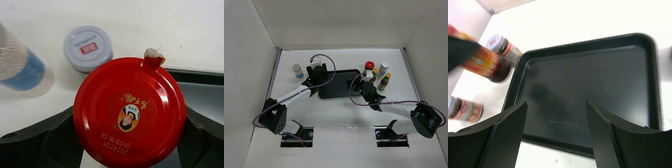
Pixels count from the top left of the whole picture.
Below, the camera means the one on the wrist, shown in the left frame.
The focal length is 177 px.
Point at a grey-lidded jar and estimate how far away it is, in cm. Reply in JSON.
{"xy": [88, 47], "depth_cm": 22.5}
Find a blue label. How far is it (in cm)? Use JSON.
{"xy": [29, 74], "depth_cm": 23.2}
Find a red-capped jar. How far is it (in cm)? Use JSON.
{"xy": [129, 113], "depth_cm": 10.0}
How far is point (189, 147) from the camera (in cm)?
10.2
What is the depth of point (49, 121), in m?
0.10
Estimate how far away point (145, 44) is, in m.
0.34
